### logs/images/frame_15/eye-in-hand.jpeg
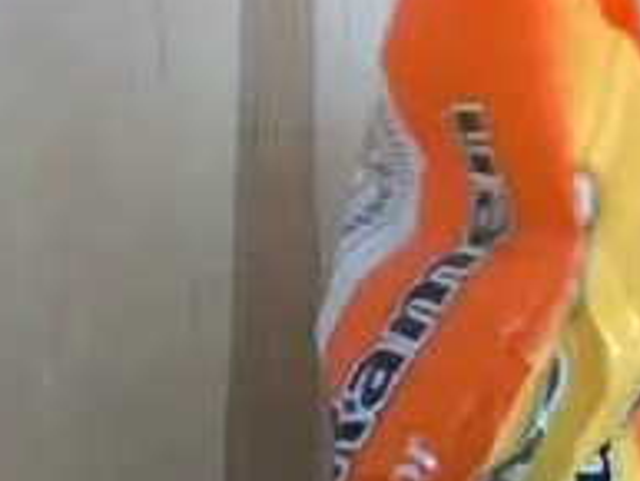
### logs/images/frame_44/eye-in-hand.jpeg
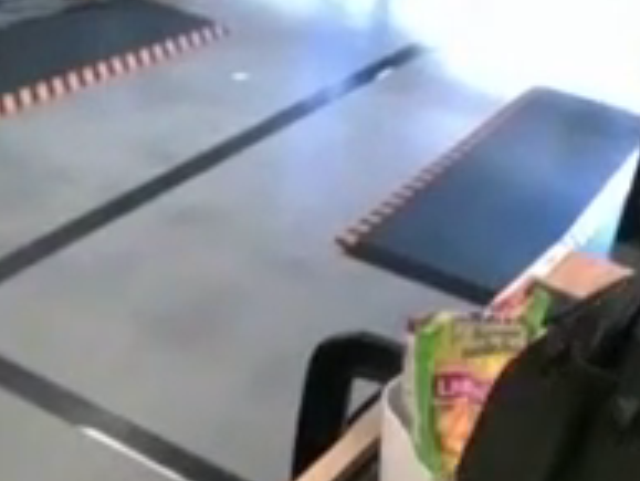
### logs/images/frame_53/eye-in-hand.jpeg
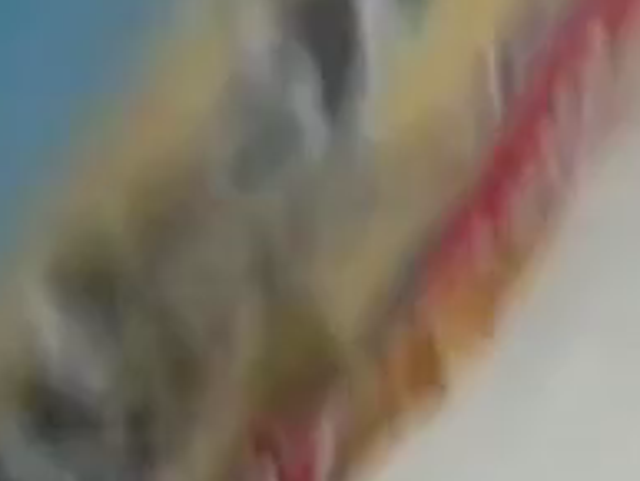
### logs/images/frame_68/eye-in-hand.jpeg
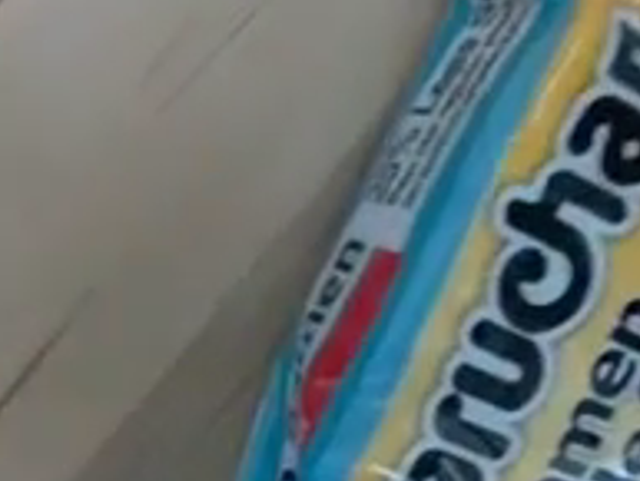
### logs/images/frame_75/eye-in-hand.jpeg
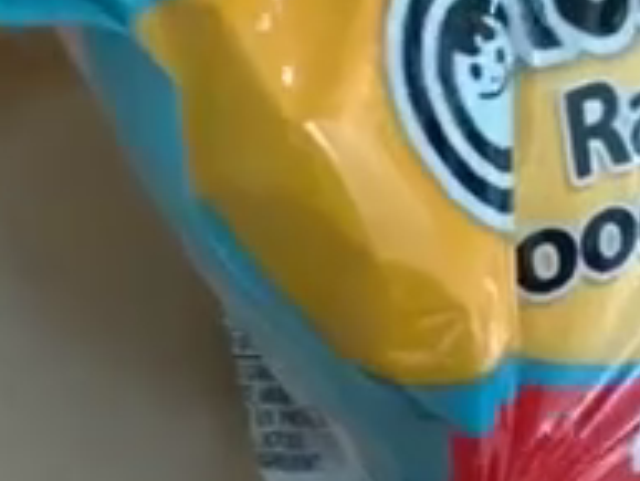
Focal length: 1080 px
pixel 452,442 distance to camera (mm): 92
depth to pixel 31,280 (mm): 91
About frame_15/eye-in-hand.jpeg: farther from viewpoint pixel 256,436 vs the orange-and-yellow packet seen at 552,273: pixel 256,436
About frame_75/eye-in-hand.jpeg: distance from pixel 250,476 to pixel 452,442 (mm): 26
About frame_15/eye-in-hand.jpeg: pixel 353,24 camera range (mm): 152
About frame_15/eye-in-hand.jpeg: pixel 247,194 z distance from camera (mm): 143
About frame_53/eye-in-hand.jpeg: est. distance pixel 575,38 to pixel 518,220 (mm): 24
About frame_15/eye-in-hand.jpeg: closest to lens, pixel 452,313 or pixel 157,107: pixel 452,313
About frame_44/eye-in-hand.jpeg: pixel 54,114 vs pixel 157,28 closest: pixel 54,114
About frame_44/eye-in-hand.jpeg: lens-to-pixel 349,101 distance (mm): 3413
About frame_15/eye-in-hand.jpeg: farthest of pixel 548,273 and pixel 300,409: pixel 300,409
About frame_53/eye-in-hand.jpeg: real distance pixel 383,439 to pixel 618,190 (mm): 44
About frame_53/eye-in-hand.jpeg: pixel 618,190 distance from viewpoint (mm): 140
